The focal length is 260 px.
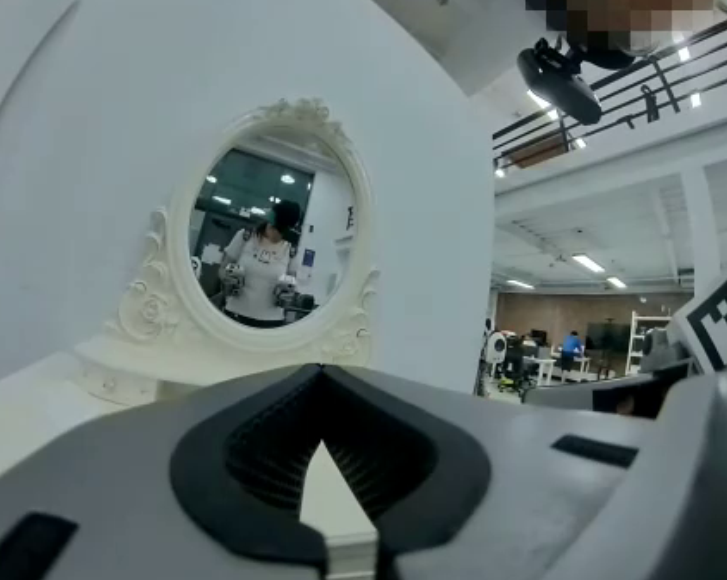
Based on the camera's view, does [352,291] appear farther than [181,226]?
Yes

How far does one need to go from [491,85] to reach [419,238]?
5756 millimetres

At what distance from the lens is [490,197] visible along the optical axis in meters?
1.11

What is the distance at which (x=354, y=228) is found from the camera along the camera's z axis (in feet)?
2.48

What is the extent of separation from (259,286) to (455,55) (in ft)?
19.95

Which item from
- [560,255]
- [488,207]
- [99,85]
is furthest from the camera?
[560,255]

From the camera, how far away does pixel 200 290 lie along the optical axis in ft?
1.80

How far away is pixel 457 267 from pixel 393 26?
1.11 m

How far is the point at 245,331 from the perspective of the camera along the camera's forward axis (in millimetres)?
607

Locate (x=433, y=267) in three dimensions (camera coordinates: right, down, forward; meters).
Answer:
(0.245, -0.075, 0.915)

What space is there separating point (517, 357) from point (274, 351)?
614.0 cm

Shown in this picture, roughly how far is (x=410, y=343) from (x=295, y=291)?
0.42 metres

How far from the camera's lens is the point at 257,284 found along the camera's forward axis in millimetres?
639

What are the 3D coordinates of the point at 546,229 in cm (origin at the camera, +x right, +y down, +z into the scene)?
(282.9, -80.8, 359.8)

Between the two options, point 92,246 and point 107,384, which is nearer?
point 107,384

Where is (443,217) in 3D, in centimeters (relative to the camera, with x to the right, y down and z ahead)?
(30.4, -26.1, 94.0)

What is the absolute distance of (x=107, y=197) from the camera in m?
0.43

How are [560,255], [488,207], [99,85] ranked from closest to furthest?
[99,85]
[488,207]
[560,255]

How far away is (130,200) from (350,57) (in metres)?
0.87

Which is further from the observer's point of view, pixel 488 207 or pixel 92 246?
pixel 488 207

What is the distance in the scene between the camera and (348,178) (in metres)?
0.72

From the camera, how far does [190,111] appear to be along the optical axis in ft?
1.63

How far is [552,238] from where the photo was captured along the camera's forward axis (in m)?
3.86
